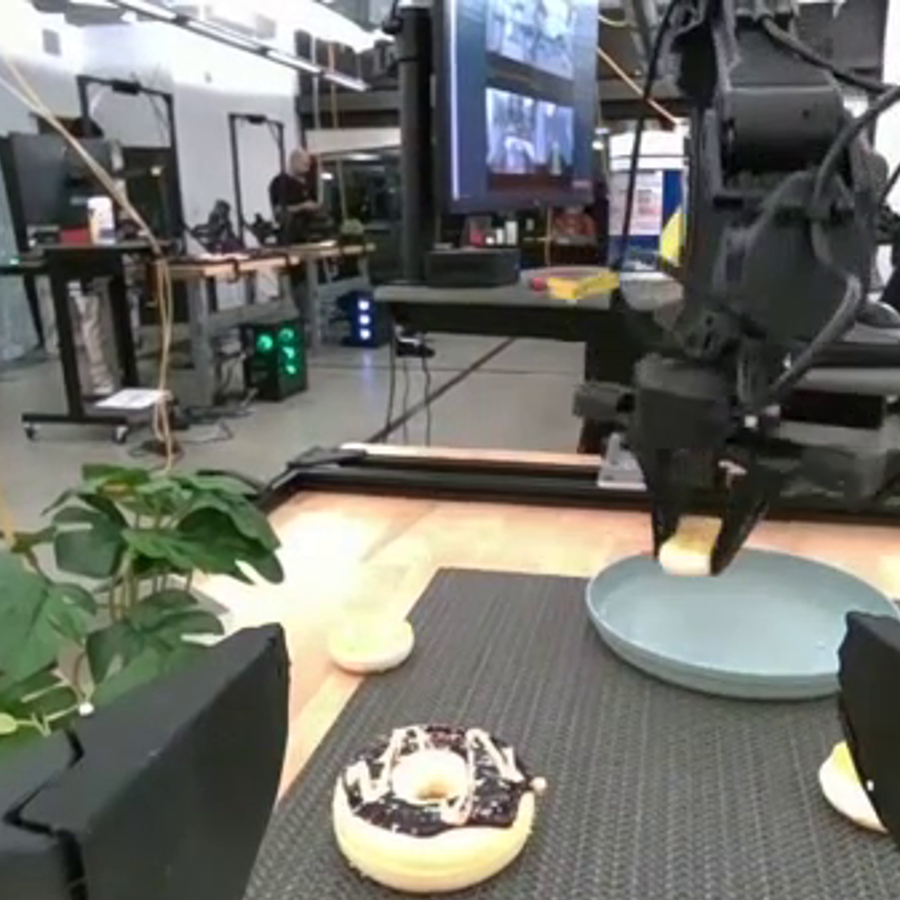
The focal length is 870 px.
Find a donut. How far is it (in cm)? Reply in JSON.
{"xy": [436, 789], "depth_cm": 35.3}
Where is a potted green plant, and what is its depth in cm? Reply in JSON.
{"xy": [70, 615], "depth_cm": 36.0}
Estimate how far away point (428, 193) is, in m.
1.202
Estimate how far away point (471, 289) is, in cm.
127.2
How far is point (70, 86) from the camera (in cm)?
485.1
